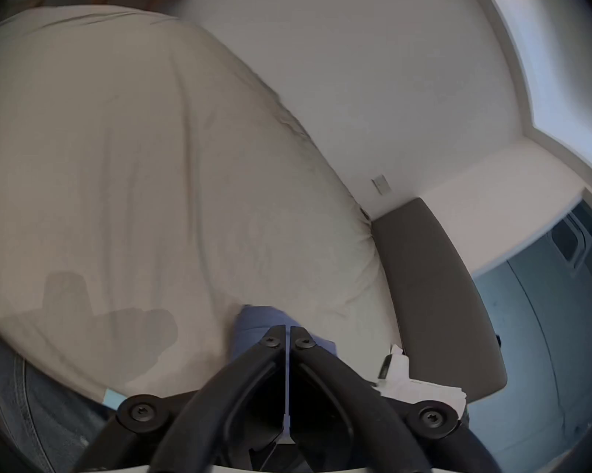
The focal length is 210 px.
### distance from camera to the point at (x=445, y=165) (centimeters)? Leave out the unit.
137.9

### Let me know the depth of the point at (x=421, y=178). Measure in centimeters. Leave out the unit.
148.7

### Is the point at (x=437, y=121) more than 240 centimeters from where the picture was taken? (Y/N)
N

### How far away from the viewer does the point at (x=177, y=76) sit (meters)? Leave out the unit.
0.392

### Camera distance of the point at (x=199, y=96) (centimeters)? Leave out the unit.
43.8

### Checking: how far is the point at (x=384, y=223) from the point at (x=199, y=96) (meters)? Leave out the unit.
1.562

